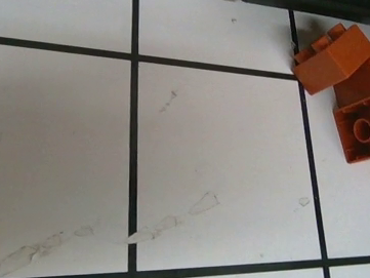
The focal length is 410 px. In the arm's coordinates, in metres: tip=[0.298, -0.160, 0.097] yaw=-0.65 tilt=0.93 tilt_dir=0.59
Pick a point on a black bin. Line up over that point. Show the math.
Black bin: at (352, 0)
Where the gripper would land: (106, 241)
Gap right in the image: about 0.118 m
Gap up in the image: about 0.125 m
Image right, in the arm's axes = (cos(yaw), sin(yaw)) = (cos(-0.65), sin(-0.65)) = (0.796, -0.605)
Image up, in the arm's axes = (-sin(yaw), cos(yaw)) = (0.605, 0.796)
Move = gap right * image right + gap up * image up = 0.118 * (0.796, -0.605) + 0.125 * (0.605, 0.796) = (0.170, 0.028) m
Target = tip + move = (0.298, -0.160) + (0.170, 0.028) = (0.468, -0.132) m
Distance to move = sqrt(0.170^2 + 0.028^2) = 0.172 m
Lined up before the move (within 0.02 m)? 0.172 >= 0.02, so no
